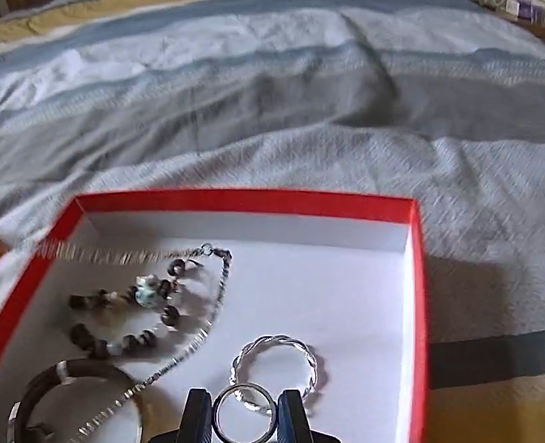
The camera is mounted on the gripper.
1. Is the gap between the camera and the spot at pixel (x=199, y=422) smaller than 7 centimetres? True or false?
False.
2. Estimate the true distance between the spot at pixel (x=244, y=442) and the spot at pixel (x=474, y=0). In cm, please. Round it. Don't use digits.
One hundred eighty-eight centimetres.
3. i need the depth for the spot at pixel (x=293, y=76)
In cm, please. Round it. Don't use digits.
Forty-three centimetres.
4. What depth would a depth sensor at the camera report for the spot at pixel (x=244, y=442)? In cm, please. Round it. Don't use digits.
Fifteen centimetres.
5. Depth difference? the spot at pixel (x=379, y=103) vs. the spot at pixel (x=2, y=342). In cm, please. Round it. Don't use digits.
Seventeen centimetres.
